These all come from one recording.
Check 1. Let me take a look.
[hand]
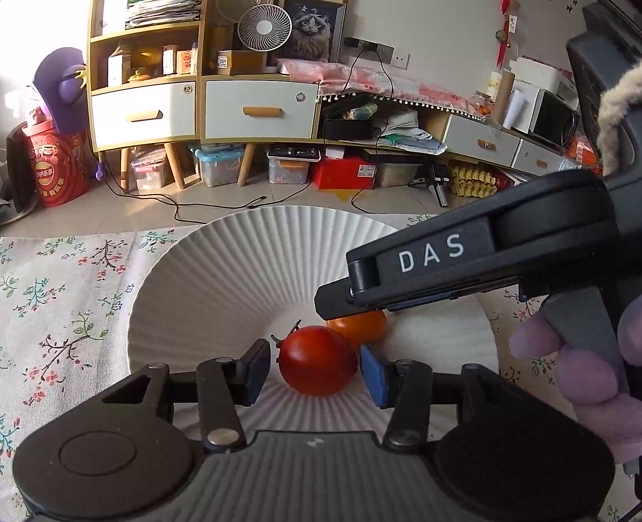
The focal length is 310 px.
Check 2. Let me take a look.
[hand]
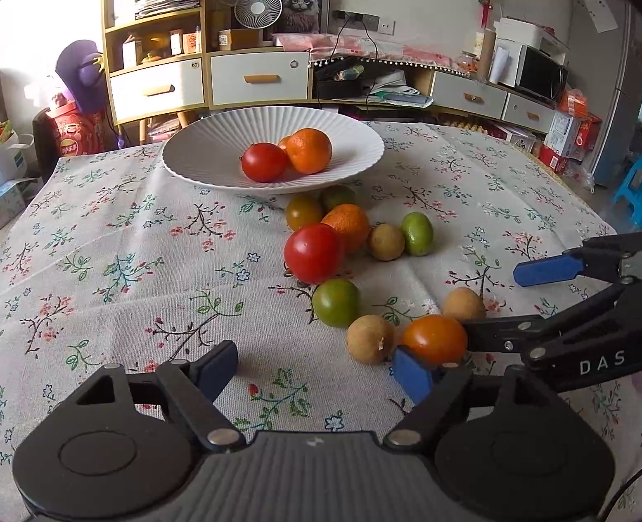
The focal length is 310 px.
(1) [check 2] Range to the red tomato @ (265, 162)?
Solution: 25.2 centimetres
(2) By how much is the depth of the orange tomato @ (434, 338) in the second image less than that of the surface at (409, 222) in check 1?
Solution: 18.9 centimetres
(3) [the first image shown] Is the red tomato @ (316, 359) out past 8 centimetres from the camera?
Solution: Yes
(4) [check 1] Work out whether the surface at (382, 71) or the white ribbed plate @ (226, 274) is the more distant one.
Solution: The surface at (382, 71)
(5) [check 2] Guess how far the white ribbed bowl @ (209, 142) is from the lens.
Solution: 29.4 centimetres
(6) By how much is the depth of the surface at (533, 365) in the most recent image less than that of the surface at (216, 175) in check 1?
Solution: 93.6 centimetres
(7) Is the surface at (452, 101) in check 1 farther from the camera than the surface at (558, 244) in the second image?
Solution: Yes
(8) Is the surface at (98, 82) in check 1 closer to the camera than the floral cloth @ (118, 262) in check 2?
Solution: No
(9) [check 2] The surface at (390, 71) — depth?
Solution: 111.5 centimetres
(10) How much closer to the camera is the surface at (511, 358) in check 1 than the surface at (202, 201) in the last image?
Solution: 5.2 centimetres
